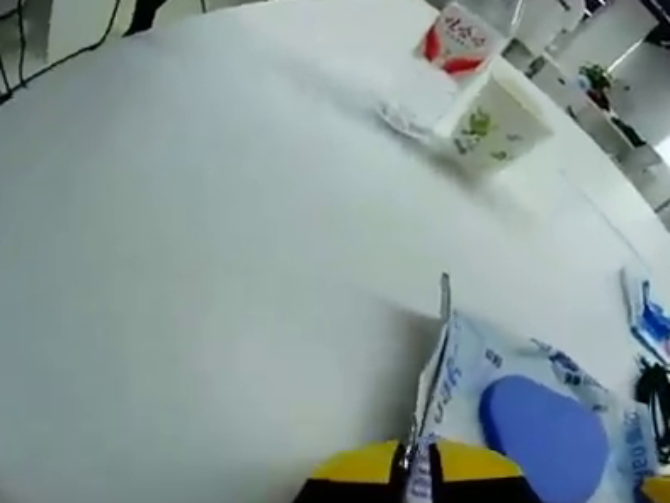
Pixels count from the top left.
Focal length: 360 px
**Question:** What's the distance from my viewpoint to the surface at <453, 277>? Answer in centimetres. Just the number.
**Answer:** 21

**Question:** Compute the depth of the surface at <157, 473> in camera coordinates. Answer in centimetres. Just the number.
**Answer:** 10

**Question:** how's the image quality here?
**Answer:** soft and a bit blurry, with wide-angle distortion

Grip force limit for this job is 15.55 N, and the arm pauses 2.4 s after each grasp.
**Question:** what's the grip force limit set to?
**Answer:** 15.55 N

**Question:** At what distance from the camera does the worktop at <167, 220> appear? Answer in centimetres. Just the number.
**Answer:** 16

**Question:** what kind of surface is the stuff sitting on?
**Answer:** a plain white tabletop

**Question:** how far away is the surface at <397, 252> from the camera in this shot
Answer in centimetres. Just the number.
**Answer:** 20

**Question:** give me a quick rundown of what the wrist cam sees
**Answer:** A white table with a light blue and white packet at the gripper's yellow and black fingertips, and another blue and white packet at the right edge. Further back there's a pale paper cup with a green print and a red and white item next to it. Shelves and clutter show in the background at the top right, with dark cables at the top left.

